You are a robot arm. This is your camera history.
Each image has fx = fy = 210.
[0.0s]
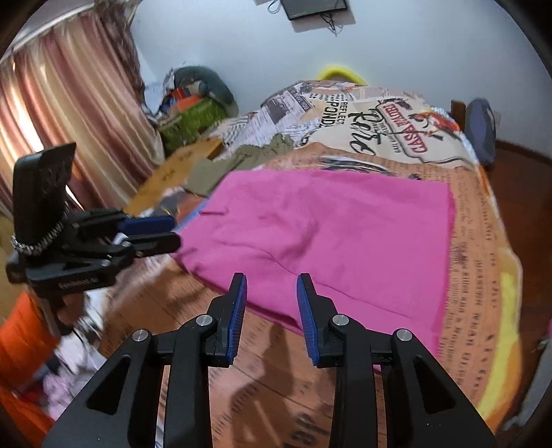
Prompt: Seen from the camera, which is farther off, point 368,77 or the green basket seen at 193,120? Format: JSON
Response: {"result": "green basket seen at 193,120"}

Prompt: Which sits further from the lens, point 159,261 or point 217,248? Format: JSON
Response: {"result": "point 159,261"}

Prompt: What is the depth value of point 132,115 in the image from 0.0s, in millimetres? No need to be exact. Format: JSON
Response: {"result_mm": 1375}

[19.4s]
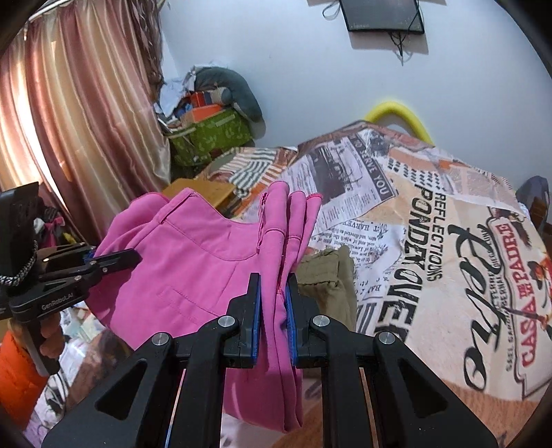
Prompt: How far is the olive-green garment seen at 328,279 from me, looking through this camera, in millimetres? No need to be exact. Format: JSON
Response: {"result_mm": 272}

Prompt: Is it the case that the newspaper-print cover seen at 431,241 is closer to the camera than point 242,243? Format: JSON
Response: {"result": false}

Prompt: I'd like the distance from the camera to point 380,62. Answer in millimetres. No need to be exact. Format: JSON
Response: {"result_mm": 734}

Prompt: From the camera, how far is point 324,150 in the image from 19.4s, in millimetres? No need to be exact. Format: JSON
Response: {"result_mm": 463}

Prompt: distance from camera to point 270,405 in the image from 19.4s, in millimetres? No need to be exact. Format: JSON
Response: {"result_mm": 83}

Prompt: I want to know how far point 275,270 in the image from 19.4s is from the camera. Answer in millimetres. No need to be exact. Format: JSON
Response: {"result_mm": 124}

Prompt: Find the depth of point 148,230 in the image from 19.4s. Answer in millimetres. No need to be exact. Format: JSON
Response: {"result_mm": 186}

